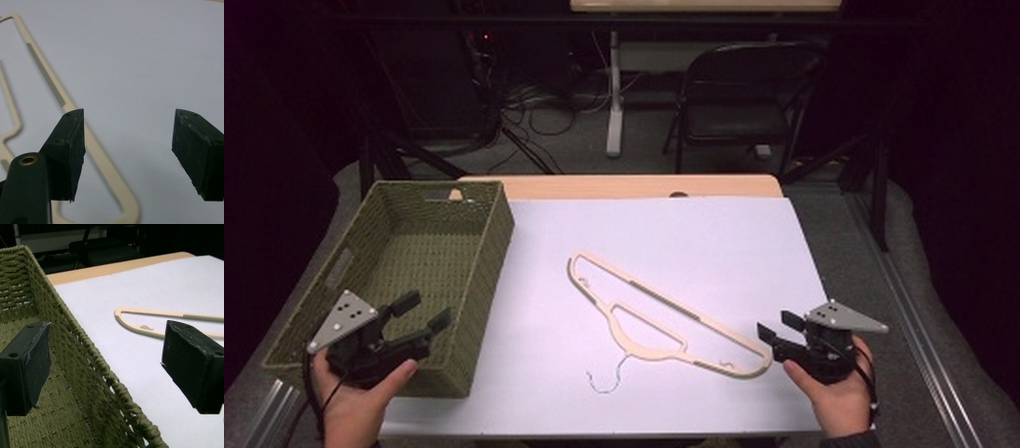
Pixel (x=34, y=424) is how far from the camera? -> 0.224 m
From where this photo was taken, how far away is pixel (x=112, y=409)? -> 0.158 m
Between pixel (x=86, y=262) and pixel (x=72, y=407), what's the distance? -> 1.058 m
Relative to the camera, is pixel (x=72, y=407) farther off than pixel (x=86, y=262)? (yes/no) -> No
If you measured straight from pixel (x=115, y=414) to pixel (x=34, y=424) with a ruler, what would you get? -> 0.121 m
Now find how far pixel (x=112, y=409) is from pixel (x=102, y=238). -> 1.473 m
